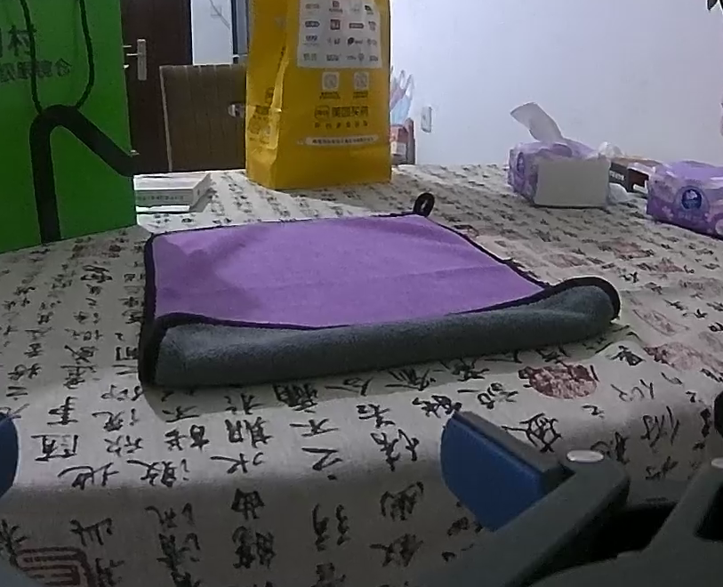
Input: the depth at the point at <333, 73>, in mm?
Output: ~807 millimeters.
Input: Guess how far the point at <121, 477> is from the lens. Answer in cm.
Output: ~25.6 centimeters.
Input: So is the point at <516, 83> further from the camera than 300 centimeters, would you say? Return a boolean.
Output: False
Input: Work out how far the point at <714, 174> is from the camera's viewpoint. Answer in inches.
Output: ~26.3 inches.
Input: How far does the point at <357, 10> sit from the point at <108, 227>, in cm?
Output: ~41.8 centimeters.
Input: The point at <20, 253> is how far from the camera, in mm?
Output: ~558 millimeters.
